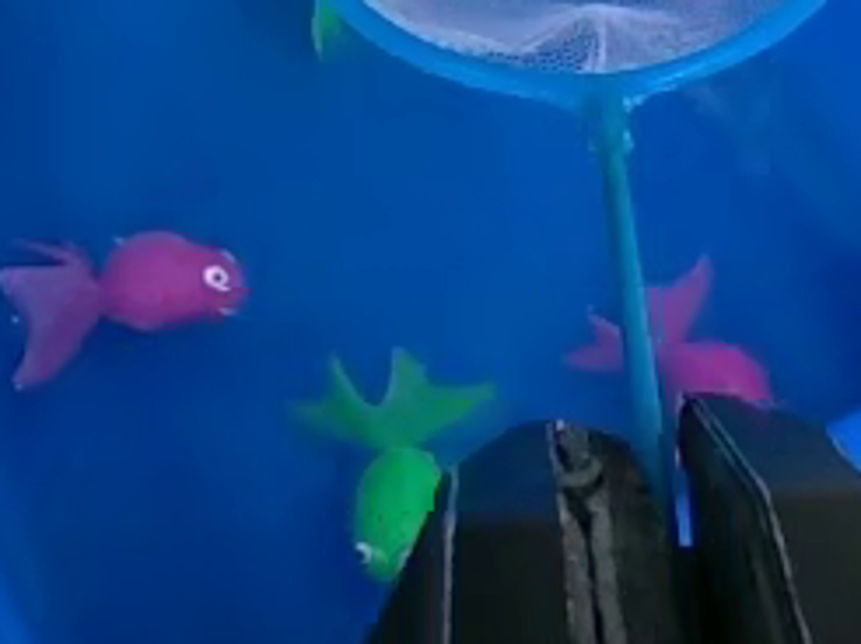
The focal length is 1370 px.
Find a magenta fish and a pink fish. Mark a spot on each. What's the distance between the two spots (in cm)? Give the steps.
Magenta fish: pixel (698, 369), depth ≈ 26.5 cm
Pink fish: pixel (162, 281), depth ≈ 23.8 cm
Offset across the image ≈ 9.8 cm
Depth offset = 26.5 - 23.8 = 2.7 cm
Straight-line distance = √(offset across the image² + depth offset²) = √(9.8² + 2.7²) = 10.2 cm
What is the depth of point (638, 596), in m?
0.071
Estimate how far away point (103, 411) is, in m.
0.237
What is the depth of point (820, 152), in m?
0.295
